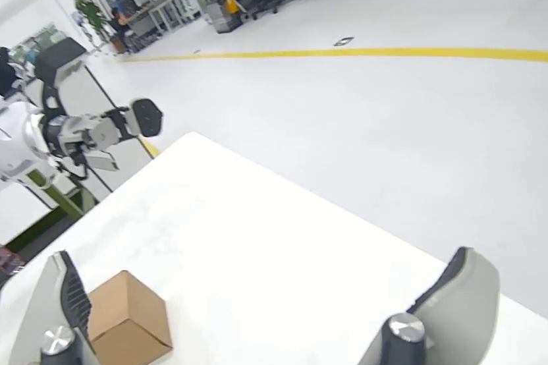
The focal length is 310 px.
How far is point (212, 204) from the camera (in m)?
0.53
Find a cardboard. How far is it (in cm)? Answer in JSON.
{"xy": [128, 321], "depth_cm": 32.8}
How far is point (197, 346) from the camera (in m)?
0.36
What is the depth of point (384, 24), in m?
2.17
